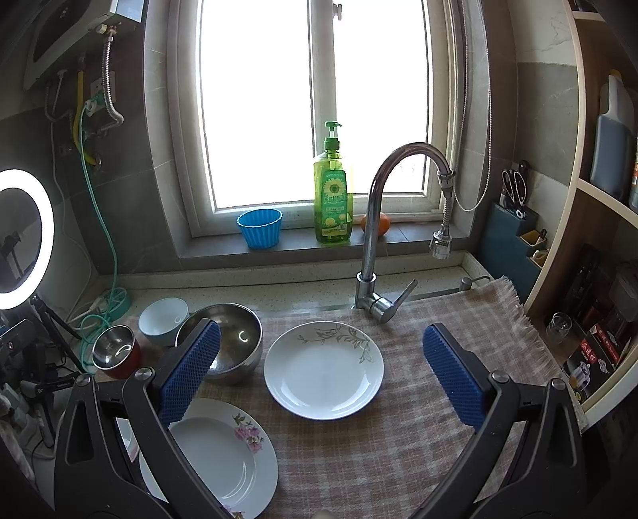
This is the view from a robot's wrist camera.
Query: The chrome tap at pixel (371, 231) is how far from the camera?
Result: 39.9 cm
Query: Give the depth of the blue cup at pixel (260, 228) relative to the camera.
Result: 54.5 cm
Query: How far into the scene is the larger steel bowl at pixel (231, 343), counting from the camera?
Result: 36.8 cm
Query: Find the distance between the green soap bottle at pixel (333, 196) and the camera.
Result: 53.3 cm
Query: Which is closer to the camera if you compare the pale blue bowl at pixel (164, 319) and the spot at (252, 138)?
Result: the pale blue bowl at pixel (164, 319)
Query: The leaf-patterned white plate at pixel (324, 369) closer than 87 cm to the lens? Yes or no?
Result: yes
